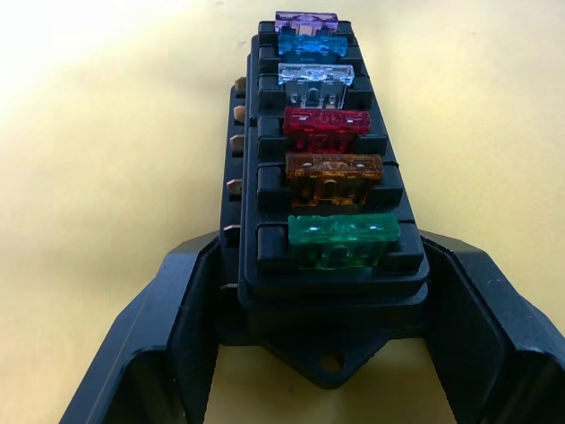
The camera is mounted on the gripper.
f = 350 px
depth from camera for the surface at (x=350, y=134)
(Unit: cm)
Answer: 8.9 cm.
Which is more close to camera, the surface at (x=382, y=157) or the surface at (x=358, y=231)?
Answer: The surface at (x=358, y=231).
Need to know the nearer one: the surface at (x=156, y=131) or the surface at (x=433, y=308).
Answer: The surface at (x=433, y=308).
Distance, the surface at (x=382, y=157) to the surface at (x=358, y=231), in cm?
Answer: 3.2 cm.
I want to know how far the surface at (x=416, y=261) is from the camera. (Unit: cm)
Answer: 6.9 cm.
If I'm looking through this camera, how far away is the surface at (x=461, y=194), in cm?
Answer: 11.9 cm.
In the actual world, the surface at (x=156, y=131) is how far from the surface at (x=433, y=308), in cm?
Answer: 11.3 cm.
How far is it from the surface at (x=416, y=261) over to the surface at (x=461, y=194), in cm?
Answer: 6.3 cm.
